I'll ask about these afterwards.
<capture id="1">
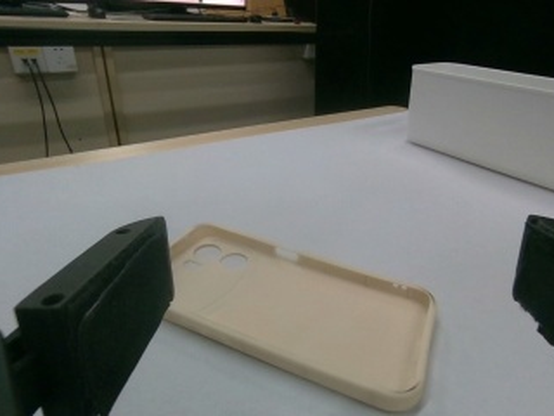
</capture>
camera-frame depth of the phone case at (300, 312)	214 mm.
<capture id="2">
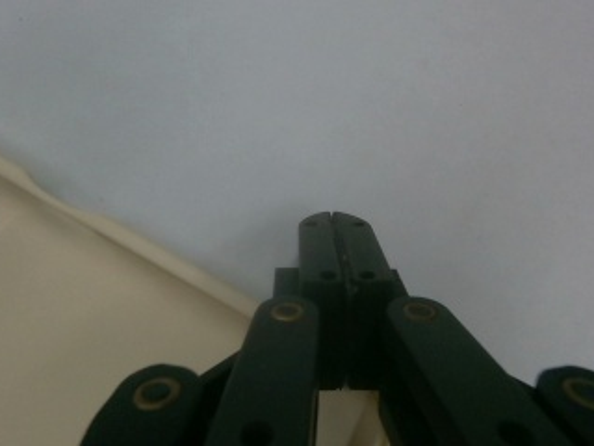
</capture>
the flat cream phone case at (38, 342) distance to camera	80 mm.
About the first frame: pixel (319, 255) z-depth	250 mm.
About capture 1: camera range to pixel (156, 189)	345 mm.
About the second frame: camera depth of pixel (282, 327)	61 mm.
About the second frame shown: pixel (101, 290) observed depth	87 mm.
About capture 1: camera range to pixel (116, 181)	356 mm.
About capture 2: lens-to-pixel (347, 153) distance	124 mm.
